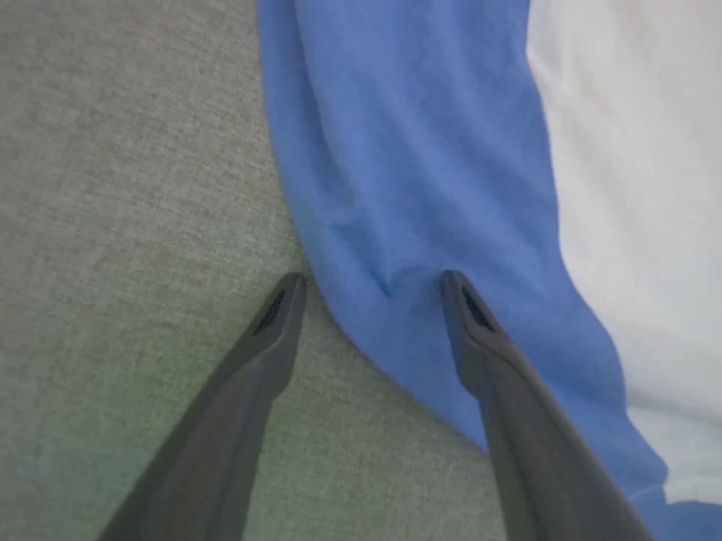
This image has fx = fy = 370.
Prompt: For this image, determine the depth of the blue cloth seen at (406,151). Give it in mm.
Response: About 106 millimetres from the camera.

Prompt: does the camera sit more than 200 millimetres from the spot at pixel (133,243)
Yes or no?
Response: No.

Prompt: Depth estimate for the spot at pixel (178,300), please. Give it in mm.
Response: Maybe 103 millimetres.

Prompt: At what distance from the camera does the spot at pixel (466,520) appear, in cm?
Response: Around 12.3 centimetres.

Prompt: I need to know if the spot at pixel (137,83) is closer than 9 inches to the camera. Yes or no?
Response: Yes.

